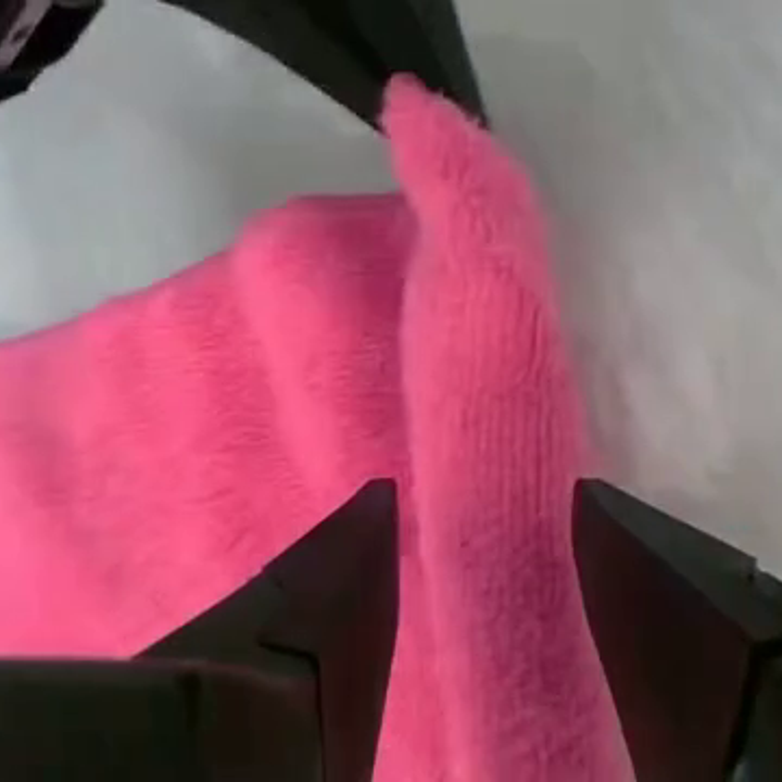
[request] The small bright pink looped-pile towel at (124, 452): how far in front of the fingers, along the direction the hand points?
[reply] 71 millimetres
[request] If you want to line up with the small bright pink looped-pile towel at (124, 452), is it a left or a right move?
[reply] left
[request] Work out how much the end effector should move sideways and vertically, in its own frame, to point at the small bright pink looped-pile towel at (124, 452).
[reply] left 91 millimetres; down 21 millimetres
